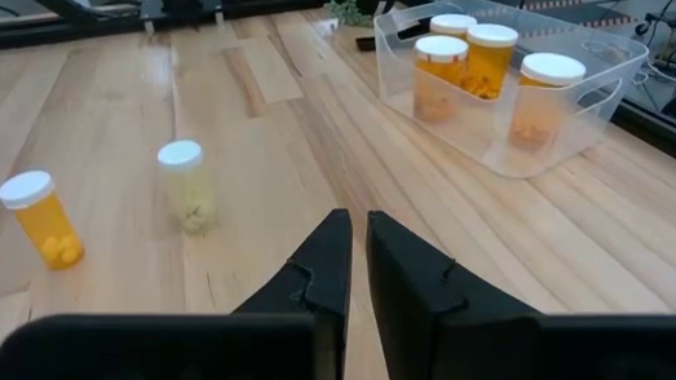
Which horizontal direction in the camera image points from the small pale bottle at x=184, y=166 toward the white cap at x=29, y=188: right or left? left
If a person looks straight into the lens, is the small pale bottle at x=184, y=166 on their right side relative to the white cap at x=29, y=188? no
